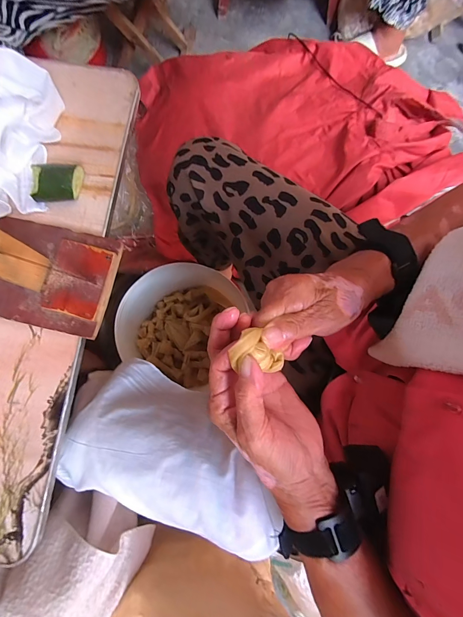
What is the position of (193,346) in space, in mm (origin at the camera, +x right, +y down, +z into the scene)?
(-89, 85, 684)

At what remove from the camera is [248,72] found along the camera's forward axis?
71.7 centimetres

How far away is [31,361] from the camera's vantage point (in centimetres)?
34.0

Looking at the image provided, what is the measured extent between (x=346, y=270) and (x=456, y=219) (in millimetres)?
119

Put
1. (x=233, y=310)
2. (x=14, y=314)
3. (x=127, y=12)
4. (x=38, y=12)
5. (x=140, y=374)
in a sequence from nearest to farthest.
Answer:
(x=233, y=310), (x=14, y=314), (x=140, y=374), (x=38, y=12), (x=127, y=12)

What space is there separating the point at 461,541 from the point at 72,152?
1.751 ft

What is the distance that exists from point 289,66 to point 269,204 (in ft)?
1.83

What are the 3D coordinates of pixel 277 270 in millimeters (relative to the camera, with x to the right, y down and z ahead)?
(57, -49, 405)

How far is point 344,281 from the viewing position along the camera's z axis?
257 mm

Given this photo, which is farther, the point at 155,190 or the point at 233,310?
the point at 155,190

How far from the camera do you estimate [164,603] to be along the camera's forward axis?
0.37 meters

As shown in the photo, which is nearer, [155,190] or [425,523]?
[425,523]

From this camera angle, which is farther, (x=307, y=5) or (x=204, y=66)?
(x=307, y=5)

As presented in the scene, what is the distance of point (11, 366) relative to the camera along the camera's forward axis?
13.30 inches

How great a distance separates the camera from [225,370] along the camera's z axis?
0.23 meters

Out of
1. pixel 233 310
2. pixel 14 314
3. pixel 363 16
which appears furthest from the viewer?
pixel 363 16

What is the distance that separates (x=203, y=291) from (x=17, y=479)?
506mm

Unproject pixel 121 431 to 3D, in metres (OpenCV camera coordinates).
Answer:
(-0.135, 0.149, 0.363)

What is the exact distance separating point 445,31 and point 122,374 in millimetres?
1497

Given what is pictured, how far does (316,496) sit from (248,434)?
0.08 m

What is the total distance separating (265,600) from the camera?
414 mm

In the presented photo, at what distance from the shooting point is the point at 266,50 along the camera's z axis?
2.630 ft

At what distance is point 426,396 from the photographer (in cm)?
24.9
